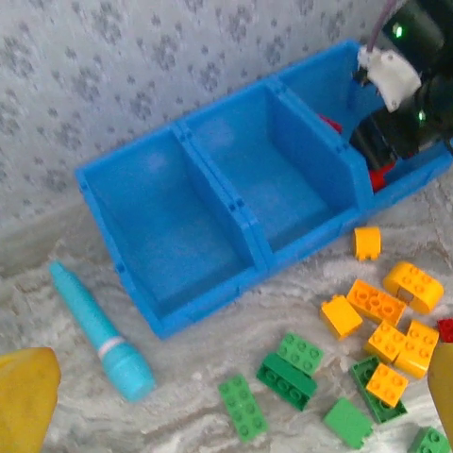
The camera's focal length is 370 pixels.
Which side border of the image, left or right, has more space between it and the orange-yellow brick at column 342, row 320?
Answer: left
If paint floods the photo upward from the bottom, does the orange brick at column 388, row 384 stay clear of it longer than the orange lego at column 407, row 282?
Answer: no
Panning which way, right or left, would carry the orange brick at column 388, row 384 out of view before it ever reaches the centre?
Answer: left
